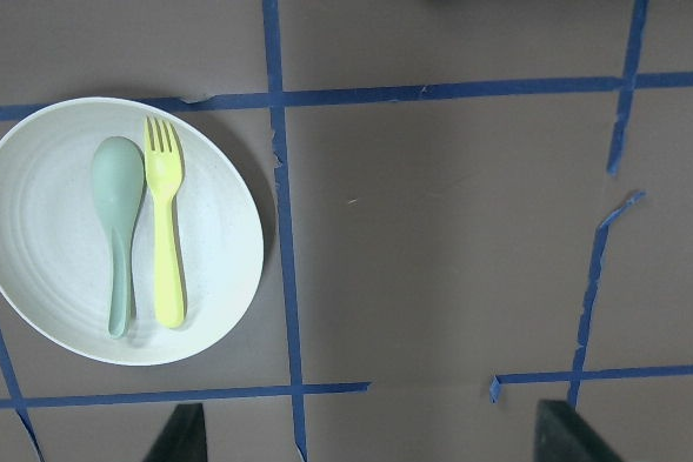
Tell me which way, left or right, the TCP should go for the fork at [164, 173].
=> Left
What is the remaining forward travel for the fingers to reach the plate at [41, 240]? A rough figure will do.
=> 10 inches
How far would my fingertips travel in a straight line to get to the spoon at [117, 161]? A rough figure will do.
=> 12 inches
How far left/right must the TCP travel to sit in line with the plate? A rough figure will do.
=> Left by 9 inches
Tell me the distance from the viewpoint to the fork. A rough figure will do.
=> 15 inches
